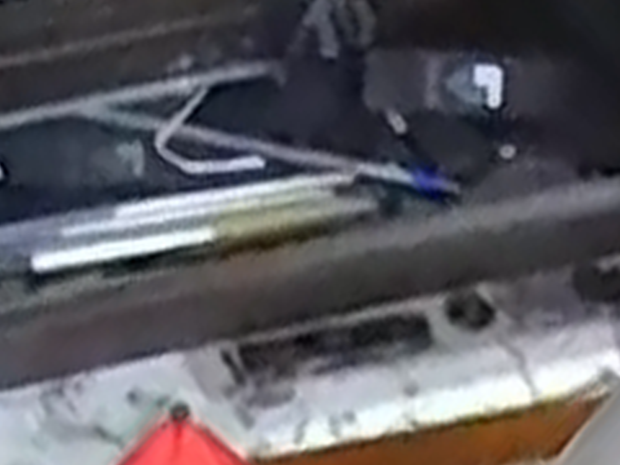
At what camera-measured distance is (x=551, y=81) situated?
25.13 inches

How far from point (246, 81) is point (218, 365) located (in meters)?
0.110

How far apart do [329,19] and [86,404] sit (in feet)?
0.508

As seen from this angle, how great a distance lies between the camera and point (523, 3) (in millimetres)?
633

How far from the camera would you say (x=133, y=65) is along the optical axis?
2.031 feet

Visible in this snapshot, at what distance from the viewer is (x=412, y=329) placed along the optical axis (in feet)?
1.910

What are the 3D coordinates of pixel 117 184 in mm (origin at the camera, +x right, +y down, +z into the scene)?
(-62, -15, 599)

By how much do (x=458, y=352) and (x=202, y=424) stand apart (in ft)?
0.276

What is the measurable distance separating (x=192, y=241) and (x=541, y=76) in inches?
5.40

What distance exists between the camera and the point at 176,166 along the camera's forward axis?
1.983ft

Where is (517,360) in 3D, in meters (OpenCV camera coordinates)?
(0.064, 0.039, 0.586)

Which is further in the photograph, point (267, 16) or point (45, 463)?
point (267, 16)

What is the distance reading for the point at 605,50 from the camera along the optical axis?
0.638 metres

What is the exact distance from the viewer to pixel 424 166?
2.021ft

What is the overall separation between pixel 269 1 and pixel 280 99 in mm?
35

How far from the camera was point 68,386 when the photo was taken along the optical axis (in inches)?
22.19

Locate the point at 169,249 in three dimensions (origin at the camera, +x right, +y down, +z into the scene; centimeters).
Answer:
(-4.4, 0.5, 58.3)

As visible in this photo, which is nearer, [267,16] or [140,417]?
[140,417]

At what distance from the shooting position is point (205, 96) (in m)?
0.623
